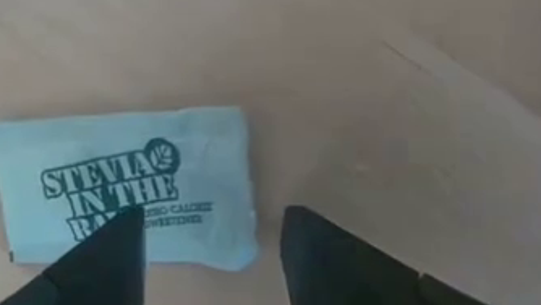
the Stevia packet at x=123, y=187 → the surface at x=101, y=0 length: 39mm
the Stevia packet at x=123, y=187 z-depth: 109mm
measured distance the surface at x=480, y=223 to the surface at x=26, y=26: 99mm
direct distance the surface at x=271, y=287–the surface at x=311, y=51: 49mm
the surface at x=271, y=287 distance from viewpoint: 112mm
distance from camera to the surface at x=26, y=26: 106mm
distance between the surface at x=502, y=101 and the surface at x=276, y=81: 40mm
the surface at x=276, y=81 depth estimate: 103mm
